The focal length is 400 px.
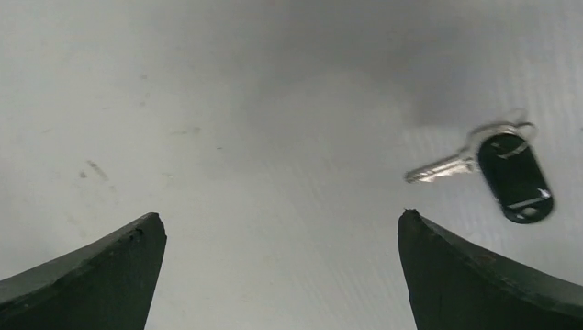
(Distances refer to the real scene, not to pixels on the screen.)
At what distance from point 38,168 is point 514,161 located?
292 mm

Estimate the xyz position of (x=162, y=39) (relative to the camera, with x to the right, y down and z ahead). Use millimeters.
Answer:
(-61, -58, 185)

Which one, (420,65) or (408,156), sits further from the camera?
(408,156)

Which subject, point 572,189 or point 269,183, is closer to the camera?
point 572,189

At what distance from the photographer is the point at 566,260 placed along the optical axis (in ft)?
0.610

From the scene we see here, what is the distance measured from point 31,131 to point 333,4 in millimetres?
216

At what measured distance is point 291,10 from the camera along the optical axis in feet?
0.521

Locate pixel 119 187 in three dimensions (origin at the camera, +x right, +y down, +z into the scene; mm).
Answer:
(-112, 14, 255)

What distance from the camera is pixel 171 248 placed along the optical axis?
10.72 inches

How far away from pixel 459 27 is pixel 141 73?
5.79 inches

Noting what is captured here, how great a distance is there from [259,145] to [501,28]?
0.116 m

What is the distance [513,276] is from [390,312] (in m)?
0.168

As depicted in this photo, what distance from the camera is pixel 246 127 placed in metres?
0.198

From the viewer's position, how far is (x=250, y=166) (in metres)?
0.211

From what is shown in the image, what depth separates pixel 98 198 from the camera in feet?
0.881

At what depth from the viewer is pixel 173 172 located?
23.2 cm

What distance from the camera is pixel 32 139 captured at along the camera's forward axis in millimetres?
257

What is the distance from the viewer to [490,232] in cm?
18.9

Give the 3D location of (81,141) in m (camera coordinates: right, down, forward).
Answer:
(-0.131, -0.015, 0.243)

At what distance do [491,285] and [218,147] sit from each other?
156 mm

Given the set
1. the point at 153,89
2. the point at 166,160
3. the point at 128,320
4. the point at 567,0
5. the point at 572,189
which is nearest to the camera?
the point at 128,320

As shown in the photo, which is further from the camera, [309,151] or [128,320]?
[309,151]

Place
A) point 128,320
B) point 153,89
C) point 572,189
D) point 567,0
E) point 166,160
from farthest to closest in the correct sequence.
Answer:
point 166,160 > point 153,89 > point 572,189 > point 567,0 > point 128,320
